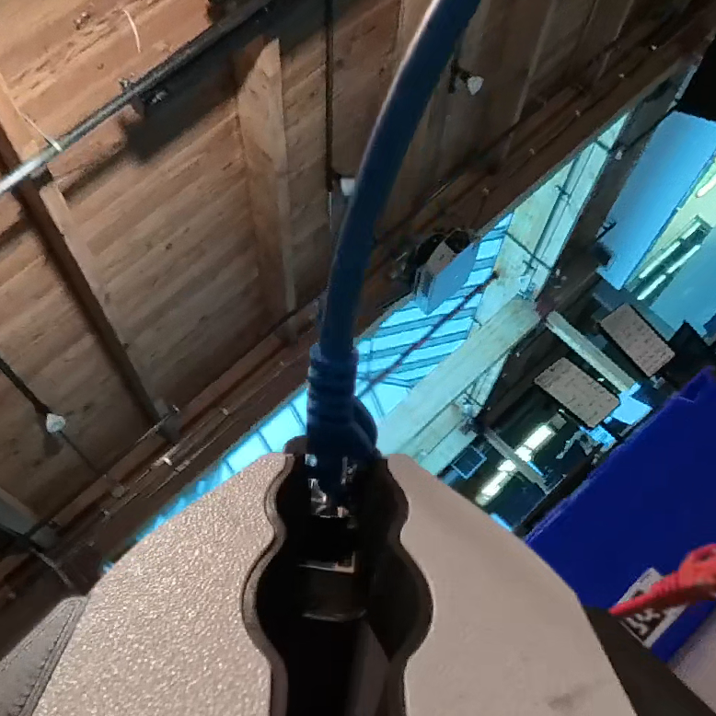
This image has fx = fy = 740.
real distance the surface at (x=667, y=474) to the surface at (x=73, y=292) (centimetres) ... 421.2
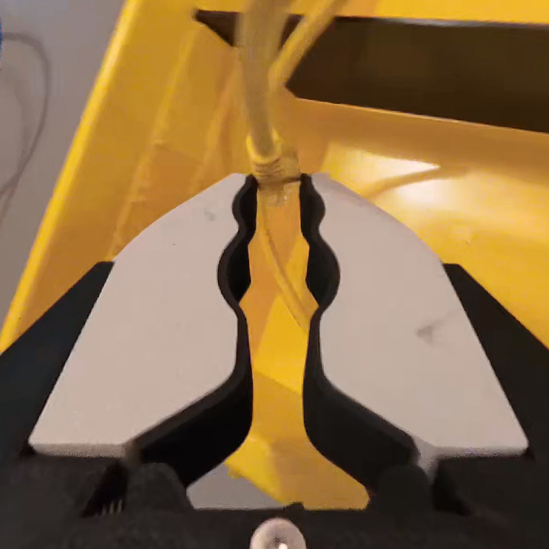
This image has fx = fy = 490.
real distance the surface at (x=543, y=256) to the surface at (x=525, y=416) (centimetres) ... 12.5
